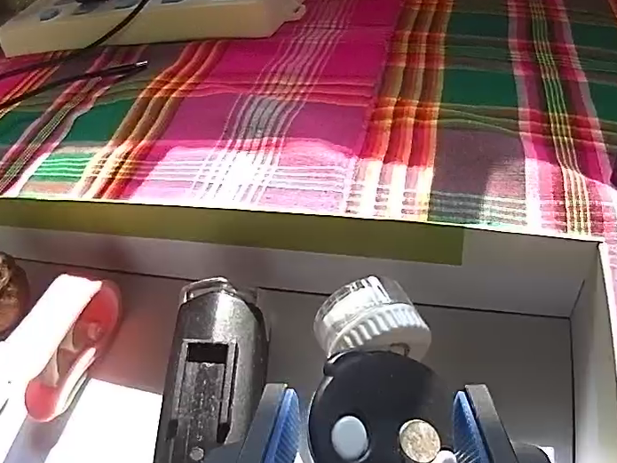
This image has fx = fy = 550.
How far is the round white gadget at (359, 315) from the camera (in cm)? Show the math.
Physical size ≈ 2.7 cm
Endpoints: (316, 314), (422, 318)
Size in the image = √((422 − 316)² + (318 − 314)²) = 106 px
Depth = focal length × physical size ÷ size in the image = 550 × 2.7 ÷ 106 = 14.0 cm
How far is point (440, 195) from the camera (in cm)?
20.5
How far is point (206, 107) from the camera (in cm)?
25.4
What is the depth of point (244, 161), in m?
0.225
